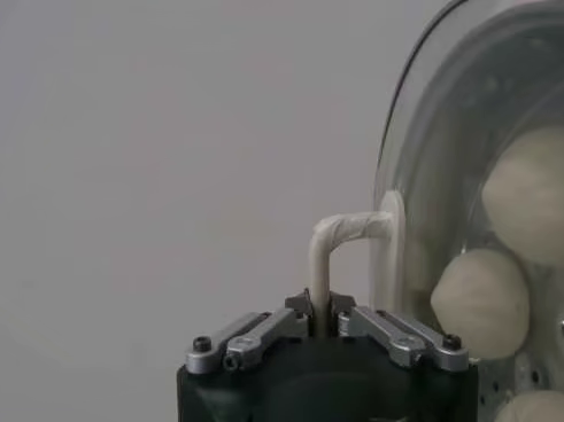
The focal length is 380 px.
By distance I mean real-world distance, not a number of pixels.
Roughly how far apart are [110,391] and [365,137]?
1.517ft

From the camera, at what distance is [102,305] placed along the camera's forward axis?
0.482 metres

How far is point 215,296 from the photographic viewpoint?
1.600ft

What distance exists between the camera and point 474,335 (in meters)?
0.226

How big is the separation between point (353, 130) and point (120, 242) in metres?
0.330

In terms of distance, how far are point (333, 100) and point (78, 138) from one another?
12.81 inches

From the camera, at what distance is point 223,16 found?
0.487m

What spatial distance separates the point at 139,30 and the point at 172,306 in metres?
0.353

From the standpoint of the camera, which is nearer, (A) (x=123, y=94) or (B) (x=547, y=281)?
(B) (x=547, y=281)

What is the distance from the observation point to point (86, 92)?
47.9 cm

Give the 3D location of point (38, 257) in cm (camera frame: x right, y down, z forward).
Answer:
(-30.3, 5.8, 47.8)

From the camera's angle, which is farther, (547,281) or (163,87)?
(163,87)

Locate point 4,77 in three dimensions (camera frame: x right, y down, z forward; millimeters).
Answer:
(-343, -165, 475)

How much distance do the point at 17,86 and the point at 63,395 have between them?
0.389 meters

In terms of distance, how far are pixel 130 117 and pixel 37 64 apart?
0.426ft

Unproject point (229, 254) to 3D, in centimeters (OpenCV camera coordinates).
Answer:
(-6.7, 5.5, 48.8)

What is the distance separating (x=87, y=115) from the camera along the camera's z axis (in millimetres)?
479

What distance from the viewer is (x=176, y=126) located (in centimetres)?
48.4

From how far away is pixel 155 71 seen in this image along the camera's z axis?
1.584 feet

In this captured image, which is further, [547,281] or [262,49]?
[262,49]

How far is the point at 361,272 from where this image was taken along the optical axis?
1.623ft
